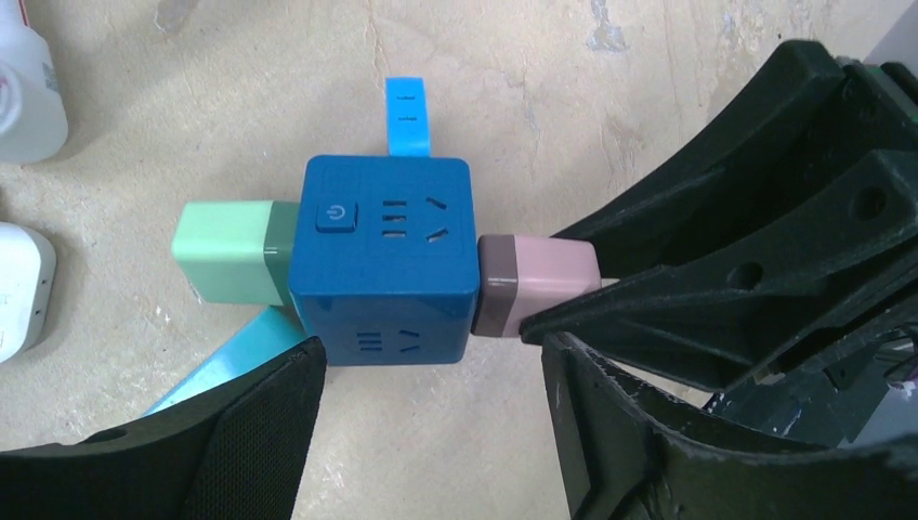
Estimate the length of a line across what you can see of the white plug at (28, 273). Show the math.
Real size ≈ 4.8 cm
Edges: (28, 229), (28, 348)
Size in pixels = 348 - 229 = 119 px
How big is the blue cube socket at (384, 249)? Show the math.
Real size ≈ 7.6 cm
Edges: (384, 157), (384, 364)
Size in pixels = 364 - 157 = 207 px
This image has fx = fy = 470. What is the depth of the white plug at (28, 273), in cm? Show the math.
Depth = focal length * real size / size in pixels = 470 * 4.8 / 119 = 19.0 cm
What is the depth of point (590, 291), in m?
0.166
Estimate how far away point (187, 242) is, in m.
0.155
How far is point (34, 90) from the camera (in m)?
0.169
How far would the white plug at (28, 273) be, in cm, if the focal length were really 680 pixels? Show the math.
Depth = focal length * real size / size in pixels = 680 * 4.8 / 119 = 27.4 cm
